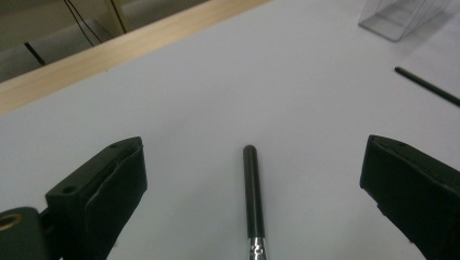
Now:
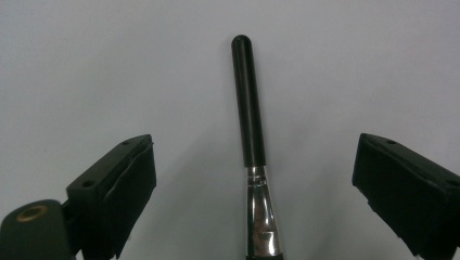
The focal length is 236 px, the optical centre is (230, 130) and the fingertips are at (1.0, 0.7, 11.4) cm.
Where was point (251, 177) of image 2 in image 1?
[252, 246]
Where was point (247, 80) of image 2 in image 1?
[253, 173]
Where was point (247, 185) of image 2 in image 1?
[249, 254]
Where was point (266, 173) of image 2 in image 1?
[264, 243]
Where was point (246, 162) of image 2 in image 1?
[249, 234]
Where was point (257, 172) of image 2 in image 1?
[258, 242]
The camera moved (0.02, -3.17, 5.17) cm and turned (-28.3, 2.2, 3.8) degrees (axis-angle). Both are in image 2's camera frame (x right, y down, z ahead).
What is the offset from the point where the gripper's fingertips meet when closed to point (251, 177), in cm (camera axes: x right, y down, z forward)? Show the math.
Same point in image 1: (252, 246)
Lens distortion: small
Corrected for the turn = (252, 246) rotated by (28.3, -2.2, -3.8) degrees = (244, 120)
Disparity in y = 120 − 177 = -57 px
Pixels from centre = 120 − 130 = -10 px
Depth = (focal length × move down − pixels from centre × move ahead) ÷ disparity = (236 × (-3.17) − (-10) × 5.17) ÷ (-57) = (-748.12 − (-51.7)) ÷ (-57) = -696.42 ÷ (-57) = 12.2 cm
Right of the camera = (x − centre x) × depth ÷ focal length = (251 − 230) × 12.2 ÷ 236 = 1.1 cm
Down from the camera = (y − centre y) × depth ÷ focal length = (177 − 130) × 12.2 ÷ 236 = 2.4 cm
Offset = (right, down, depth) − fingertips = (1.1, 2.4, 12.2) − (1.0, 0.7, 11.4) = (0.1, 1.7, 0.8) cm
Between the fingers? no
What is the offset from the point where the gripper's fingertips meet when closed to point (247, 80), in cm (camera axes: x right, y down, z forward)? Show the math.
Same point in image 1: (253, 173)
Lens distortion: small
Corrected for the turn = (253, 173) rotated by (28.3, -2.2, -3.8) degrees = (243, 52)
Disparity in y = 52 − 80 = -28 px
Pixels from centre = 52 − 130 = -78 px
Depth = (focal length × move down − pixels from centre × move ahead) ÷ disparity = (236 × (-3.17) − (-78) × 5.17) ÷ (-28) = (-748.12 − (-403.26)) ÷ (-28) = -344.86 ÷ (-28) = 12.3 cm
Right of the camera = (x − centre x) × depth ÷ focal length = (247 − 230) × 12.3 ÷ 236 = 0.9 cm
Down from the camera = (y − centre y) × depth ÷ focal length = (80 − 130) × 12.3 ÷ 236 = -2.6 cm
Offset = (right, down, depth) − fingertips = (0.9, -2.6, 12.3) − (1.0, 0.7, 11.4) = (-0.1, -3.3, 0.9) cm
Between the fingers? no
